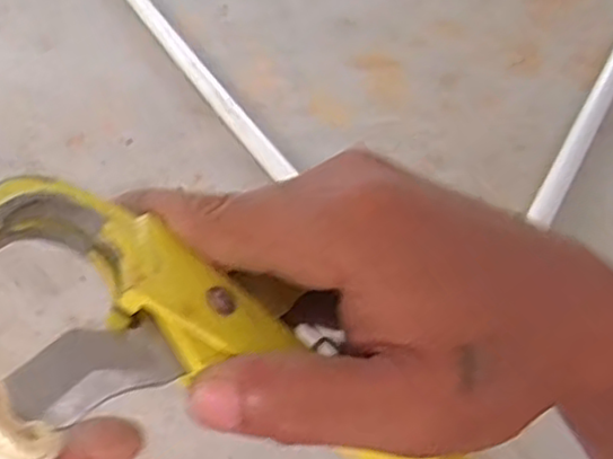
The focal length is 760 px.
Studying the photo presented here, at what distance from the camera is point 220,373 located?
0.20 metres

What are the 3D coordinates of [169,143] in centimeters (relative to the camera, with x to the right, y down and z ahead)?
(-21.1, -13.1, 116.5)

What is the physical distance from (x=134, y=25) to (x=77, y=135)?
308 mm

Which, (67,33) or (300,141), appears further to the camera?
(67,33)

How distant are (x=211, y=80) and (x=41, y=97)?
284mm

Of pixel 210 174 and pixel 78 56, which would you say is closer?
pixel 210 174

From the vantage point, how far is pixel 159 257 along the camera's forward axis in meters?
0.22

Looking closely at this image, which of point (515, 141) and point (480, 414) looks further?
point (515, 141)

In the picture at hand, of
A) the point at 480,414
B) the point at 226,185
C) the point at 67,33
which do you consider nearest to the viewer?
the point at 480,414

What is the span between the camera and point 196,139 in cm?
116.5

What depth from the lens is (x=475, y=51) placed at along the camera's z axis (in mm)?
1233

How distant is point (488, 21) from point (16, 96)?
785 mm

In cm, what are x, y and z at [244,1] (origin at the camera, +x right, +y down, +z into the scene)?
(-12.2, -43.7, 147.3)

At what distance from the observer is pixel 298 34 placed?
1.43 m

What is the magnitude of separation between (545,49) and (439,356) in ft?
3.97

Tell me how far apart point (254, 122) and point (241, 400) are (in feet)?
3.21

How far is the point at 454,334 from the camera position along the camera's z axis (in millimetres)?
204

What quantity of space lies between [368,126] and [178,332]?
0.95 meters

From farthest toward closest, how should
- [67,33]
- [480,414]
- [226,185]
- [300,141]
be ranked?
[67,33] → [300,141] → [226,185] → [480,414]

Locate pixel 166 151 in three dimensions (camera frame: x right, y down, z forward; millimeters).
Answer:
(-214, -118, 1152)

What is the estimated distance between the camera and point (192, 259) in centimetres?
22.5

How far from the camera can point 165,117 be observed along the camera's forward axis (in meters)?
1.20

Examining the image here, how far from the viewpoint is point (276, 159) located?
3.555ft
